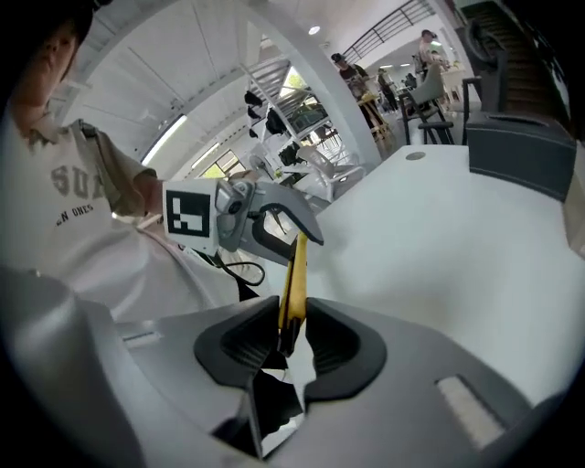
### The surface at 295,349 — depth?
14 cm, roughly.

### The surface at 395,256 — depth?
17 cm, roughly.

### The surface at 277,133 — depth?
138 cm, roughly.

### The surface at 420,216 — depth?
18 cm, roughly.

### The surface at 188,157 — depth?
317 cm, roughly.

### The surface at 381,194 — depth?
27 cm, roughly.

